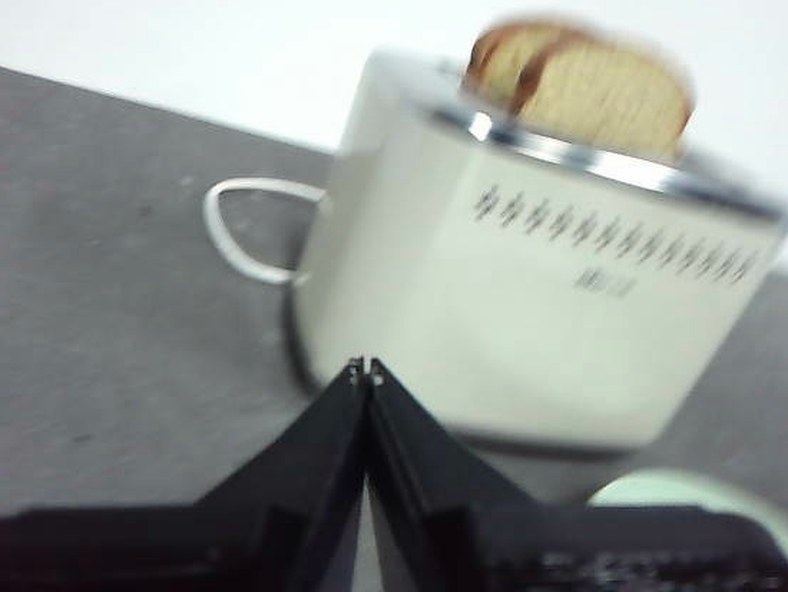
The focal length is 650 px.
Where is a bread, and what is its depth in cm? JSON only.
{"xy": [598, 93], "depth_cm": 38.5}
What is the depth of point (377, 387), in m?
0.12
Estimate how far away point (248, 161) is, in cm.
69.9
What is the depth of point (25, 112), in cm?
61.6
